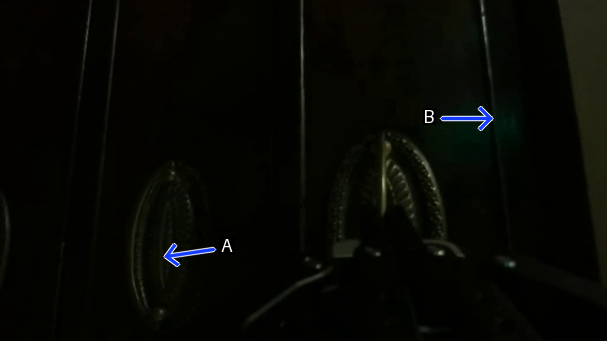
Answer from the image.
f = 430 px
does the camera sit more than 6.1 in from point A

Yes

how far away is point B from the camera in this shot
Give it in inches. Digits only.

9.1

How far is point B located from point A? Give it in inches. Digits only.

8.1

